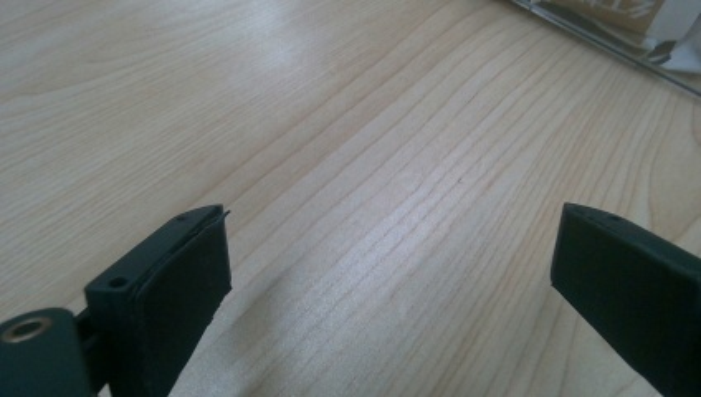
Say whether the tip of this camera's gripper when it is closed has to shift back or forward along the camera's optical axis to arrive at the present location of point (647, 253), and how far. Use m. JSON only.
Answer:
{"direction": "back", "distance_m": 0.047}

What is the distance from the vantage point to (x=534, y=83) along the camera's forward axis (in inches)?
6.38

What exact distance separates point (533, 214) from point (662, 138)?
2.81 inches

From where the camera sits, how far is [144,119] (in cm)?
15.2

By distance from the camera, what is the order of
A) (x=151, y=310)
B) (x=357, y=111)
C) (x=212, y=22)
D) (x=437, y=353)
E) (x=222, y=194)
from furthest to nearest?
(x=212, y=22), (x=357, y=111), (x=222, y=194), (x=437, y=353), (x=151, y=310)

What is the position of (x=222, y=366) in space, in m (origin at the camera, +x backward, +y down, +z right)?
(-0.105, 0.049, -0.038)

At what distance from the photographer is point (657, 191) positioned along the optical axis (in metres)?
0.134

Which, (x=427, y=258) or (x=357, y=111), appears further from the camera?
(x=357, y=111)

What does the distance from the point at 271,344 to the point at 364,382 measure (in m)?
0.030

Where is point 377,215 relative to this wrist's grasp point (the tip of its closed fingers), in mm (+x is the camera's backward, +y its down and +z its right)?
(-16, -1, 0)

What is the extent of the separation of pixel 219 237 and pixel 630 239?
89 mm

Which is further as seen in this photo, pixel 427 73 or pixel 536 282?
pixel 427 73

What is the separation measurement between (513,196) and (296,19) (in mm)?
138

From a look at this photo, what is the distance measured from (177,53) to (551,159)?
0.573 feet

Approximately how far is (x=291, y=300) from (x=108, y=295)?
64mm

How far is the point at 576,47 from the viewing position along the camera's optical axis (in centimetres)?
17.4

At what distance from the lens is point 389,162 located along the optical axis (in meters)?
0.140

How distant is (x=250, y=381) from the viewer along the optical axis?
0.339 ft

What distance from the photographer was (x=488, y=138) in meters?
0.147

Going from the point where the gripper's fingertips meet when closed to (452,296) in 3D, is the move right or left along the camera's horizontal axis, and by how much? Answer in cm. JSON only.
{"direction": "right", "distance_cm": 2.3}

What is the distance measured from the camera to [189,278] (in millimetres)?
73

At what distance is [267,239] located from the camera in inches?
4.92

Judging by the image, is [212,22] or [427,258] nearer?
[427,258]

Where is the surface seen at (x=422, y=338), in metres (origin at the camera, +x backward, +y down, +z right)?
(-0.109, 0.042, 0.022)

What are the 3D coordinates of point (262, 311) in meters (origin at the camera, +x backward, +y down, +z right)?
(-0.113, 0.036, -0.028)

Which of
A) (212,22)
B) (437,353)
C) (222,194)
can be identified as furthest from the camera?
(212,22)

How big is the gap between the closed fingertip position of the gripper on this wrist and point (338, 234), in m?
0.019
